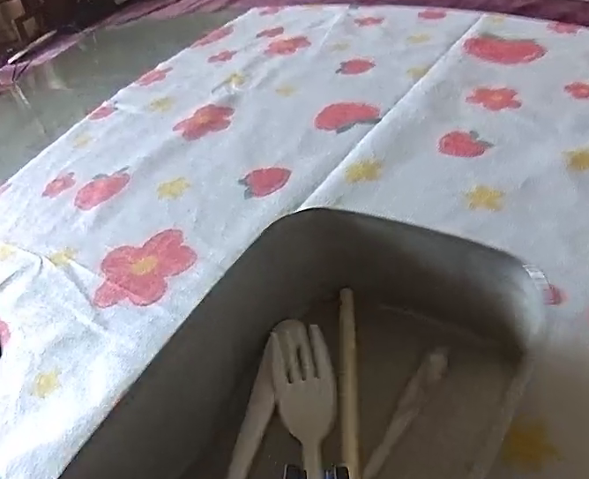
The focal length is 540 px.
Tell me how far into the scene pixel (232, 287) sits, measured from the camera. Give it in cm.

21.9 cm or so.

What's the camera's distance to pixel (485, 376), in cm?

Its depth is about 21.3 cm.

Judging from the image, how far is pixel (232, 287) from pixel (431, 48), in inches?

Close to 15.2 in.

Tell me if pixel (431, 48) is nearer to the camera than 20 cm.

no

